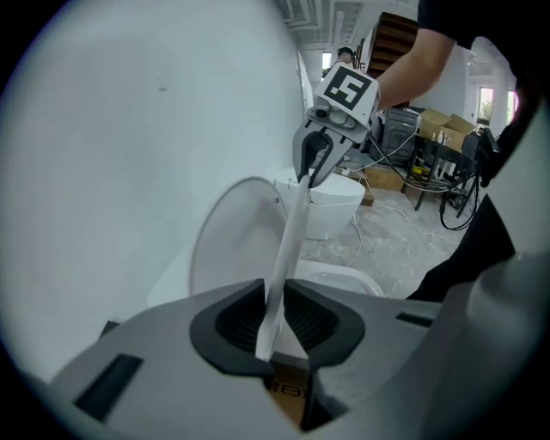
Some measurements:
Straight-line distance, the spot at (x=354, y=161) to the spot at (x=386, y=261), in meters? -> 1.396 meters.
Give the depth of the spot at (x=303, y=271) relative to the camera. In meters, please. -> 0.482 meters.
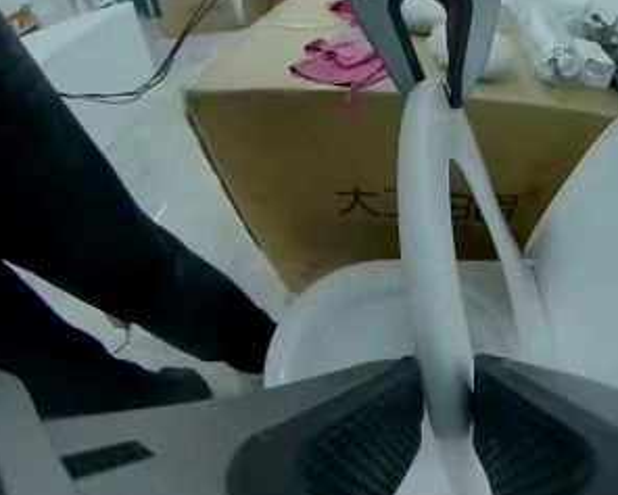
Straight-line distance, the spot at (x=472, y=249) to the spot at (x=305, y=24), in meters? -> 0.560 meters.
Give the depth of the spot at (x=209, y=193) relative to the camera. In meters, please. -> 1.256 meters.
